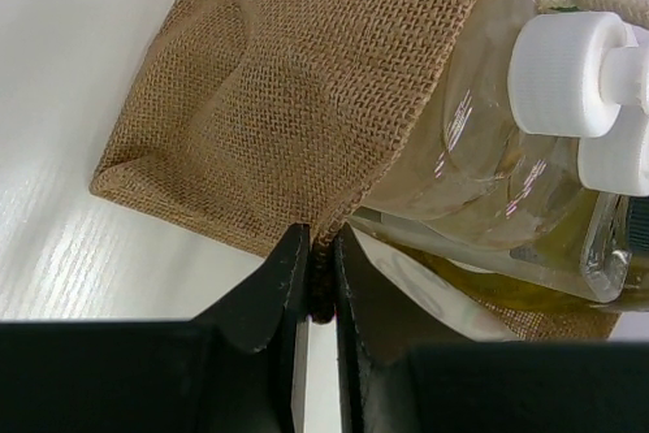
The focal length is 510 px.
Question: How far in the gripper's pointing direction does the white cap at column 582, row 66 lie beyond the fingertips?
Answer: About 0.9 centimetres.

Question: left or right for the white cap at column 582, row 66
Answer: Right.

